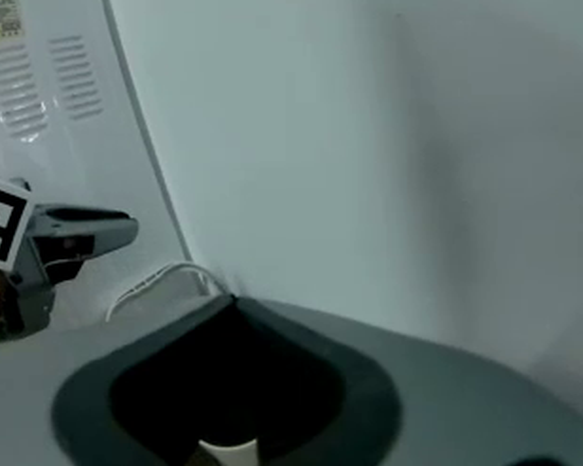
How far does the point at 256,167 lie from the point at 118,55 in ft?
0.93

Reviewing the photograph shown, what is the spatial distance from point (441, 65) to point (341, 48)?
0.219 ft

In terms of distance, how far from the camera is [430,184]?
18.6 centimetres

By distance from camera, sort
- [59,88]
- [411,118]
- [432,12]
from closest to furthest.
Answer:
[432,12]
[411,118]
[59,88]

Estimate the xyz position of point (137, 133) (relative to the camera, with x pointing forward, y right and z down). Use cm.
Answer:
(35.8, -22.4, -13.8)

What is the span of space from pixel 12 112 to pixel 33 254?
211mm

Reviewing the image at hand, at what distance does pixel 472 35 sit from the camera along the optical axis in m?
0.12

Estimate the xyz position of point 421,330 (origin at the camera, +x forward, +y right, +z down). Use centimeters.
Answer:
(25.8, 11.7, 9.1)

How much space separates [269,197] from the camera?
0.925ft

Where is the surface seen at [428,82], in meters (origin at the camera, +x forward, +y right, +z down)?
(0.151, 0.086, -0.086)

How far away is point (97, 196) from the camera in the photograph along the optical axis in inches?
13.16

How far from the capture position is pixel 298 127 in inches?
8.68

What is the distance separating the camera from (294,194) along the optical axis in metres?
0.26

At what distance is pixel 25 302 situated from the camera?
0.595 ft

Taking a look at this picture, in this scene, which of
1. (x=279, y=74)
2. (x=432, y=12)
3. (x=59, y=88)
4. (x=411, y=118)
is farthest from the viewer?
(x=59, y=88)

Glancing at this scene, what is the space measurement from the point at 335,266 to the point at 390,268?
5.4 centimetres

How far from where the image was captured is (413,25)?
136 millimetres

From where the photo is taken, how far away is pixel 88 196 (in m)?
0.32

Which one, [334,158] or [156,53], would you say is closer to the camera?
[334,158]

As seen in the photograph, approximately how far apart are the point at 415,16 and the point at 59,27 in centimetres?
41.6

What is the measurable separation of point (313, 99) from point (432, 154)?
0.09 meters

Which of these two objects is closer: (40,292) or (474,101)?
(474,101)

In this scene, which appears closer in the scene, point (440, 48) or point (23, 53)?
point (440, 48)
